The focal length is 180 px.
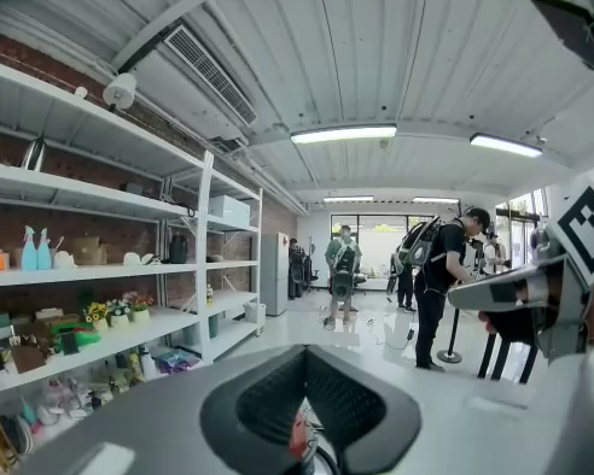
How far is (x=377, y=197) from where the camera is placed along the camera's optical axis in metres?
5.00

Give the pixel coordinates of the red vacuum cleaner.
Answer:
(298,432)

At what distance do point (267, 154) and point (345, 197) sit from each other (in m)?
2.10

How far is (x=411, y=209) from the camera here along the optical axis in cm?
513.4

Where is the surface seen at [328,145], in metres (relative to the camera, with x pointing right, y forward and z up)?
(0.505, 2.850, 1.522)

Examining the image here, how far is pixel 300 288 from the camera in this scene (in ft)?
15.23

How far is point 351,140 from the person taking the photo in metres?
2.65

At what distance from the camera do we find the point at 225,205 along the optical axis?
1777 mm

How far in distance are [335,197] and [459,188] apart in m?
3.01

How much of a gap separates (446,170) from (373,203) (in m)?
2.54

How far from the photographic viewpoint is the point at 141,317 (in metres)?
1.02

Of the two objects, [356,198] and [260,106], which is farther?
[356,198]

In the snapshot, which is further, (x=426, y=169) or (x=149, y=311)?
(x=426, y=169)

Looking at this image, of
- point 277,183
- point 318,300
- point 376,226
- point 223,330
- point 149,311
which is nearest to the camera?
point 149,311

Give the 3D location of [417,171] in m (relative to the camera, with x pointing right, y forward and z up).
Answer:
(2.445, 3.298, 1.427)

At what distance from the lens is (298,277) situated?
14.378 ft

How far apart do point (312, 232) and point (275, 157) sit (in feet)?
9.75

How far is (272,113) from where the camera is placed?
2.17 m
